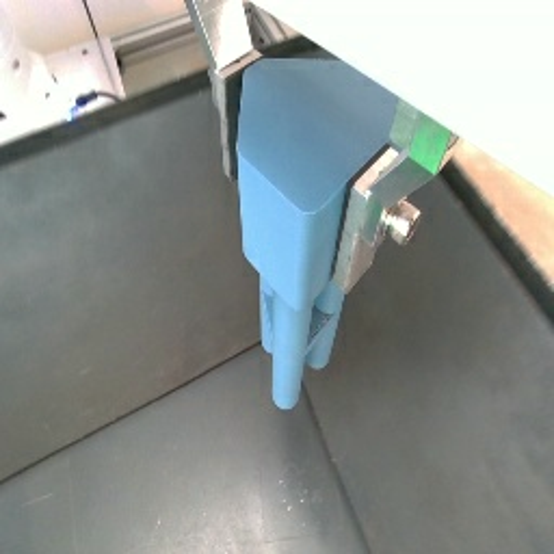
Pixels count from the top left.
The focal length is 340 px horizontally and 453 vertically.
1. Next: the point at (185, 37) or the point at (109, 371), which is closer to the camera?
point at (109, 371)
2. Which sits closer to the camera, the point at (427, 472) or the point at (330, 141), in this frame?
point at (330, 141)
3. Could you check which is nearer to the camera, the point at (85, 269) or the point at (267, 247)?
point at (267, 247)
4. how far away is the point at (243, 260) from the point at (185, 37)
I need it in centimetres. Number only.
53.0
